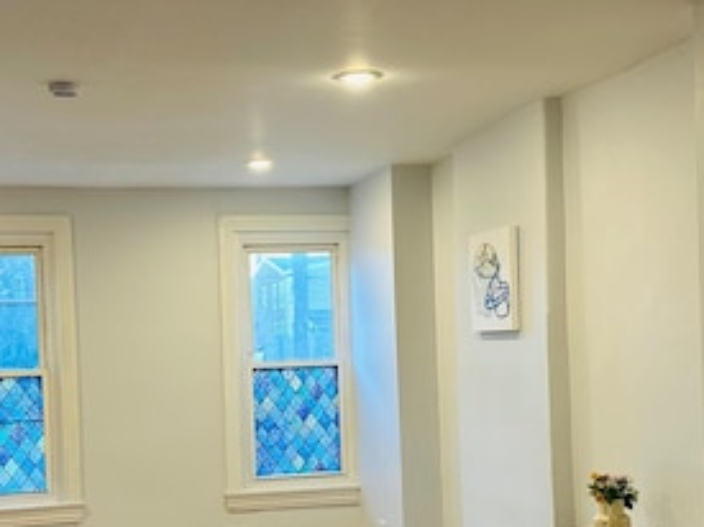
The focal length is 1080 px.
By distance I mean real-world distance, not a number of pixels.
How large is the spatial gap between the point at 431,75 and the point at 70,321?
3027 millimetres

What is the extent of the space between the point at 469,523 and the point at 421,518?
623mm

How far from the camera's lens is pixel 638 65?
4.11 metres

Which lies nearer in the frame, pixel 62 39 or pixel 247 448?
pixel 62 39

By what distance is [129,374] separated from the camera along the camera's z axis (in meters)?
6.32

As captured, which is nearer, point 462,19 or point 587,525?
point 462,19

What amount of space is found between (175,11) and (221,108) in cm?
128

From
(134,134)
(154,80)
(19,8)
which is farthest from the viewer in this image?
(134,134)

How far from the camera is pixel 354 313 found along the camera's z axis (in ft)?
21.8

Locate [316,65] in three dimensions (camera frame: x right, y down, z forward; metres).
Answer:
(-0.13, -0.70, 3.89)

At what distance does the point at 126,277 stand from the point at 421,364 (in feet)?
5.95

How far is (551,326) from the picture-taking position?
4.56 metres

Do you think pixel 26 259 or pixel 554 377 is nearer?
pixel 554 377

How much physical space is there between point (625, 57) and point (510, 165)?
102 cm

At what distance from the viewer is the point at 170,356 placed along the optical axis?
21.0ft

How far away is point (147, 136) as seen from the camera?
16.3 feet

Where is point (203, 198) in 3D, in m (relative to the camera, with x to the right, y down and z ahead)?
(-0.90, -0.39, 6.53)

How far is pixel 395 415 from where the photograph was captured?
19.8 ft

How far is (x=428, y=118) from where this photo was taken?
4.91 meters

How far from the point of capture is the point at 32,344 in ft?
20.5

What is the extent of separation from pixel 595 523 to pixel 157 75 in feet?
7.54

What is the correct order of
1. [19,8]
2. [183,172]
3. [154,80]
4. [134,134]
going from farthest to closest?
[183,172], [134,134], [154,80], [19,8]

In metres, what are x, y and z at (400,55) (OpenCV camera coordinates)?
(0.16, -0.71, 3.81)
